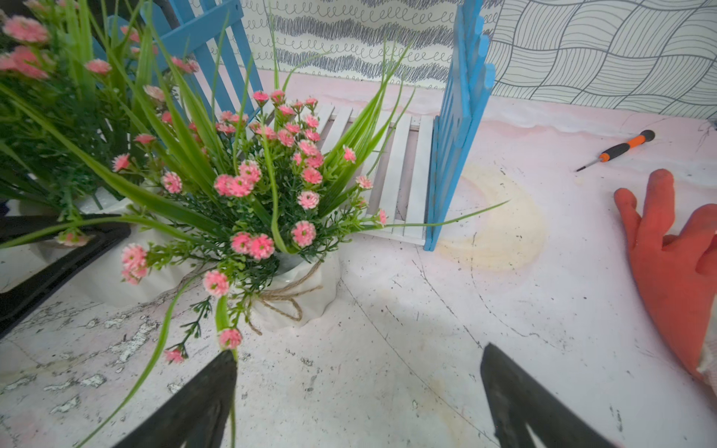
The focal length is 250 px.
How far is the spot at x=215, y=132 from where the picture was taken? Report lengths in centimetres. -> 15.8 centimetres.
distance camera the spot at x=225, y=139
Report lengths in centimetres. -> 16.2 centimetres.
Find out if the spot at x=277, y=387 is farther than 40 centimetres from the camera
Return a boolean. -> False
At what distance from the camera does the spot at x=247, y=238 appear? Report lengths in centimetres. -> 11.8 centimetres.
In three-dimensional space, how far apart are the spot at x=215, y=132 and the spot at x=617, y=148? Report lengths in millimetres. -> 480 millimetres.
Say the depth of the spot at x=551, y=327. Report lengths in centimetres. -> 22.2 centimetres.
